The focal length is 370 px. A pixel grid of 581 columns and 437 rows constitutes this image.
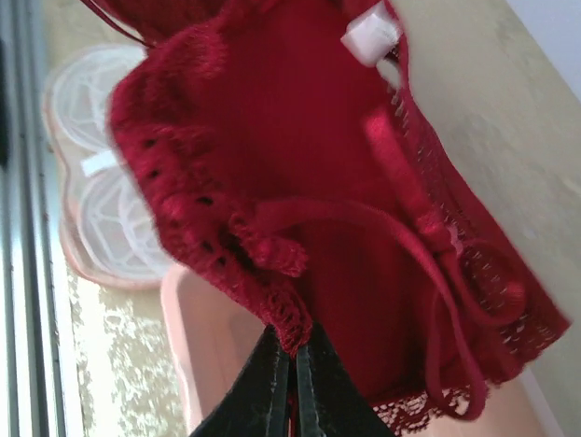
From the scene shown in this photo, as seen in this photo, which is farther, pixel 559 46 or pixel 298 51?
pixel 559 46

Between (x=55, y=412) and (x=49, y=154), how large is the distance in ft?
0.945

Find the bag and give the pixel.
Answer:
(104, 208)

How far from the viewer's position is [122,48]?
459 mm

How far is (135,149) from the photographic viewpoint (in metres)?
0.078

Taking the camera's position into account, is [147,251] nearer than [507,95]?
Yes

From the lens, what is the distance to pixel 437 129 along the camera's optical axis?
0.480 metres

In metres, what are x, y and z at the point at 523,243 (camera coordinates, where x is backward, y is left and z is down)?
(-0.427, -0.275, 0.029)

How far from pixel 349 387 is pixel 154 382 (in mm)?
340

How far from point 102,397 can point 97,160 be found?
244 mm

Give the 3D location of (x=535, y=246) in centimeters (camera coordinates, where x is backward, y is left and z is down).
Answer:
(-42.6, -28.9, 3.2)

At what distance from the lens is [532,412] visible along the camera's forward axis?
0.779 feet

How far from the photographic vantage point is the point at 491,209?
44.0 centimetres

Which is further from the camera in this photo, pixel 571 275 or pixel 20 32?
pixel 20 32

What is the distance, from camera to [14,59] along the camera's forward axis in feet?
1.568

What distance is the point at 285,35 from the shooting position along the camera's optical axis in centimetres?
13.8

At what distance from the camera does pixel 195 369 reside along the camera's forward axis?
22.1 centimetres

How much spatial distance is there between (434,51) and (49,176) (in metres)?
0.543

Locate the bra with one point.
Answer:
[310, 162]
